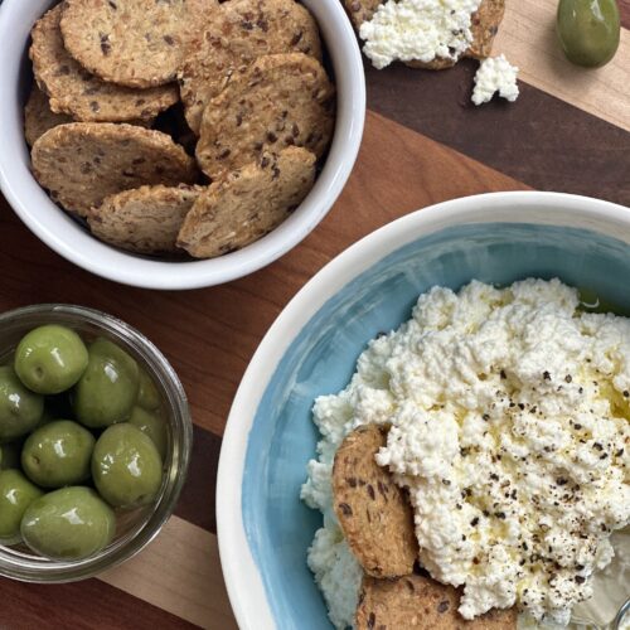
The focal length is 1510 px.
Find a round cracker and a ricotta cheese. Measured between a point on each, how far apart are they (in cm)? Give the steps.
Round cracker: at (106, 161), depth ~ 44.3 cm
Ricotta cheese: at (495, 81), depth ~ 47.4 cm
Gap in the image plane ~ 12.2 cm
Depth gap = 47.4 - 44.3 = 3.1 cm
Distance = sqrt(gap in the image plane**2 + depth gap**2) = sqrt(12.2**2 + 3.1**2) = 12.6 cm
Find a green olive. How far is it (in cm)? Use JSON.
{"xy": [68, 524], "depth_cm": 43.8}
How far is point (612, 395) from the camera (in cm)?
44.5
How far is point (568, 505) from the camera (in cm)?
43.7
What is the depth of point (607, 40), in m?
0.468
